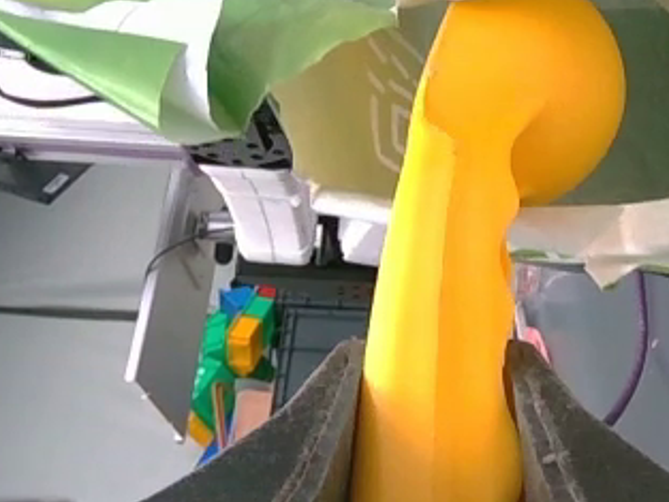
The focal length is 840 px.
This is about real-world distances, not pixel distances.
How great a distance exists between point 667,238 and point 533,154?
3.4 cm

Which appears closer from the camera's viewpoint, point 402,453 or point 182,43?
point 402,453

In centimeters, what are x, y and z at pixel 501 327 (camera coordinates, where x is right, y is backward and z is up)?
(2.6, -12.8, -1.2)

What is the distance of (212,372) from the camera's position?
294.2 cm

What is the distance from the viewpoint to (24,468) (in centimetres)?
301.9

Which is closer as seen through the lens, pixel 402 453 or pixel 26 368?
pixel 402 453

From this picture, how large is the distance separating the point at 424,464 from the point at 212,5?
102mm

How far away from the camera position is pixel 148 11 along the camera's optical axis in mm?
170

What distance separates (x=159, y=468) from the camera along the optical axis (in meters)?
2.941

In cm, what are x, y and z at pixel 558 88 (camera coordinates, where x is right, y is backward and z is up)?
(4.8, -17.6, 3.5)

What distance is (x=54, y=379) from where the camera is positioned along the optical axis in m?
3.254

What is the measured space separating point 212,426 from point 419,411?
2830 millimetres

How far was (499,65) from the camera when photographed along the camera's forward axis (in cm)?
17.3

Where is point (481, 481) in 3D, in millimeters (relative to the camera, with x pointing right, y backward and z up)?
(19, -107, -30)

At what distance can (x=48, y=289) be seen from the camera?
3.555 metres

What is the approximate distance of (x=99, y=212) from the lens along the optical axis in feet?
12.419

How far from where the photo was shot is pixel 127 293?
3.487m

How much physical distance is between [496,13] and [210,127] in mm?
66

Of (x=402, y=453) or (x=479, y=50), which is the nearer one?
(x=402, y=453)

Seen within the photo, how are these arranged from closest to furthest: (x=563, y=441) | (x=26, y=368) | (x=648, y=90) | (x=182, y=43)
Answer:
(x=563, y=441) → (x=182, y=43) → (x=648, y=90) → (x=26, y=368)

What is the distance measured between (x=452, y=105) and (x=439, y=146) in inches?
0.49

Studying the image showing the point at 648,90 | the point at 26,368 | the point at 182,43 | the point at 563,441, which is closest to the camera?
the point at 563,441

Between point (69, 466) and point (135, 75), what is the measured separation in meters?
3.063
